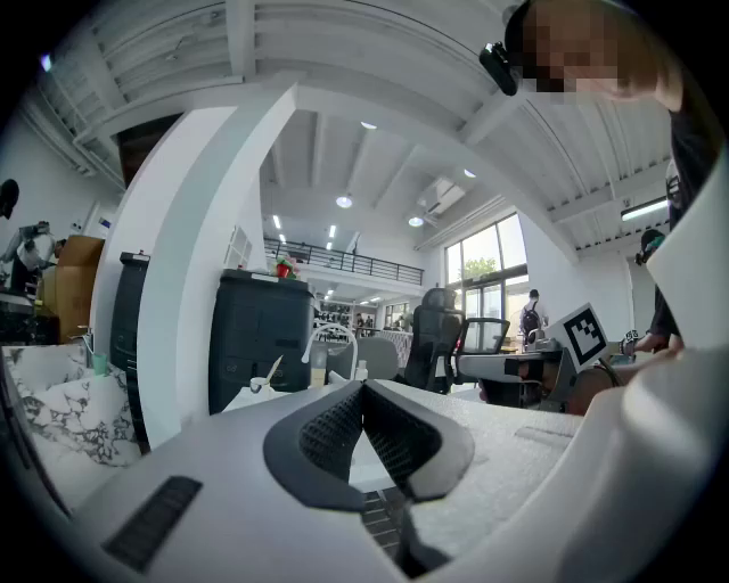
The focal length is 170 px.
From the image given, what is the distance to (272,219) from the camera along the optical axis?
19.214 ft

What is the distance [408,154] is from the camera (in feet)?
13.306

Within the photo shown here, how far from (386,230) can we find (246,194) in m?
6.548

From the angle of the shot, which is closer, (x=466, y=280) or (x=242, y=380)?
(x=242, y=380)

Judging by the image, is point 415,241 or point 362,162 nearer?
point 362,162

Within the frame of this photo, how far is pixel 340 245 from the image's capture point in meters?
6.828

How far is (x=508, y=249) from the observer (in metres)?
4.128

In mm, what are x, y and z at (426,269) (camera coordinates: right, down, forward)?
(2793, -1015, 7375)

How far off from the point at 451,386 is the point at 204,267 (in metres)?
1.729

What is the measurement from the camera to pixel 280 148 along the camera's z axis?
410.0 centimetres

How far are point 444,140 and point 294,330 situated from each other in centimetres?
182.0

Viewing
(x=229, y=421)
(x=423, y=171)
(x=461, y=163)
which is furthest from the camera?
(x=423, y=171)

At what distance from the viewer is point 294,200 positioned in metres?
5.636

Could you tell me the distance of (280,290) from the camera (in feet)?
2.724

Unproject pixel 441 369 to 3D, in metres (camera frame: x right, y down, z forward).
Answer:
(0.586, 0.588, 1.174)

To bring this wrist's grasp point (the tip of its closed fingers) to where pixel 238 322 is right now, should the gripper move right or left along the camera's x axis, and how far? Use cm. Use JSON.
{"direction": "left", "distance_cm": 61.9}

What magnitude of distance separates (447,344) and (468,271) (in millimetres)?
5439

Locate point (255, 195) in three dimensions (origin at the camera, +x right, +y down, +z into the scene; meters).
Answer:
(-1.908, -1.713, 2.514)

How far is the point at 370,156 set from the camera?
4370 mm

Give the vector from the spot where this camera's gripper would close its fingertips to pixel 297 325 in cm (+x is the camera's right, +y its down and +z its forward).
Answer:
(-34.9, 11.8, 73.8)

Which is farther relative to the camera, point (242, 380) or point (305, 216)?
point (305, 216)

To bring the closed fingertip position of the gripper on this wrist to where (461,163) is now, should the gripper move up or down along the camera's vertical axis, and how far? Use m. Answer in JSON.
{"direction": "up", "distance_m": 1.277}

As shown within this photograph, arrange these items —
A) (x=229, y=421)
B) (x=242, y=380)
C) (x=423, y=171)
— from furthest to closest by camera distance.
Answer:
(x=423, y=171) → (x=242, y=380) → (x=229, y=421)

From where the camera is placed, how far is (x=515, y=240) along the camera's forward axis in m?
3.890

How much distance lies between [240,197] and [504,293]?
5906 mm

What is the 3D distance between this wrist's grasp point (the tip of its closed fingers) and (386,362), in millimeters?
918

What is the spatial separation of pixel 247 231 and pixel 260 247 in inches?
37.26
